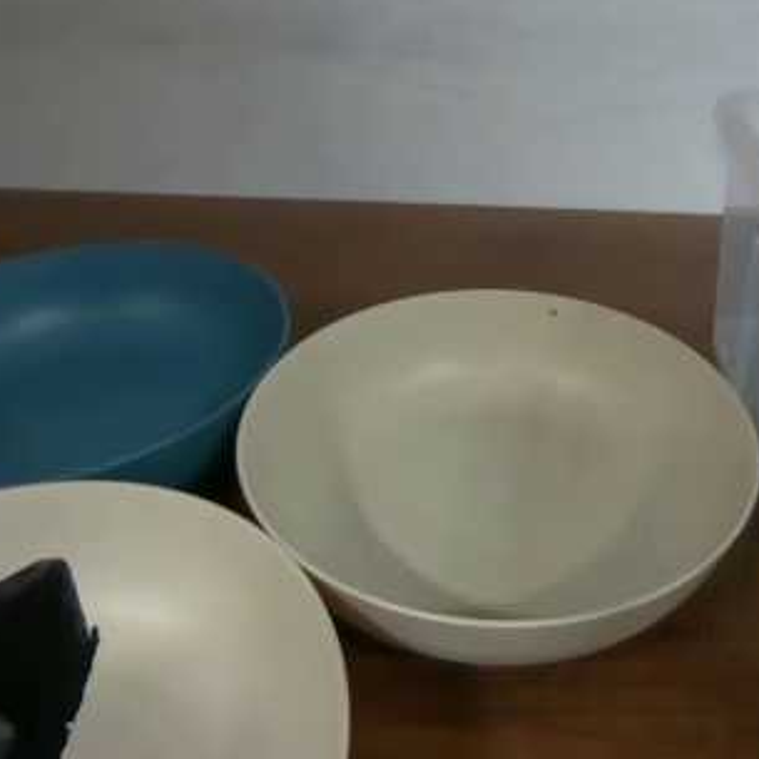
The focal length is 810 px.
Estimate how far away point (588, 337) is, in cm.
39.3
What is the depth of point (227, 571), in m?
0.258
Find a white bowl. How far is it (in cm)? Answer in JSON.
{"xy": [496, 446], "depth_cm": 37.4}
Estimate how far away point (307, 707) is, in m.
0.215
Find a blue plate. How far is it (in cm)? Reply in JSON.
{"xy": [65, 367], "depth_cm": 42.6}
